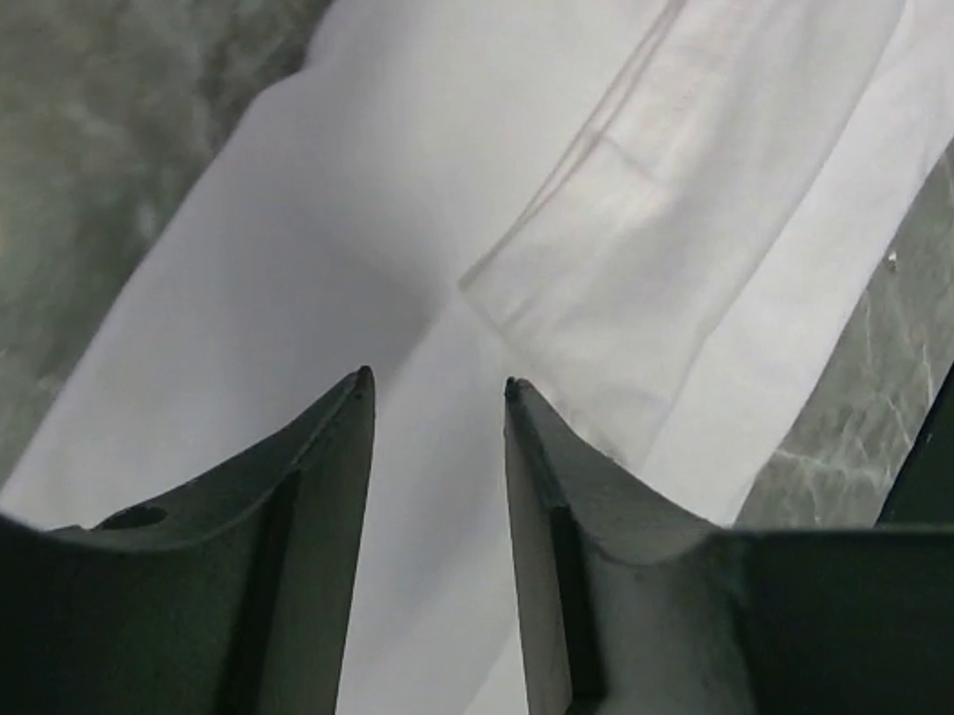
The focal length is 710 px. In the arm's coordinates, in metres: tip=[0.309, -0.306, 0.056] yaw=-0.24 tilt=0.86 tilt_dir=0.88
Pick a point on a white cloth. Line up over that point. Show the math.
White cloth: at (761, 46)
Where the gripper would land: (373, 357)
Offset right in the image ≈ 0.112 m
Offset up in the image ≈ 0.087 m
Image right, in the arm's axes = (cos(yaw), sin(yaw)) = (cos(-0.24), sin(-0.24)) = (0.971, -0.238)
Image up, in the arm's axes = (-sin(yaw), cos(yaw)) = (0.238, 0.971)
Move = offset right · image right + offset up · image up = 0.112 · (0.971, -0.238) + 0.087 · (0.238, 0.971) = (0.129, 0.058) m
Goal = tip + move = (0.309, -0.306) + (0.129, 0.058) = (0.438, -0.248) m
Distance to move = √(0.129² + 0.058²) = 0.141 m
Lined up to begin with (within 0.02 m)? 0.141 ≥ 0.02, so no
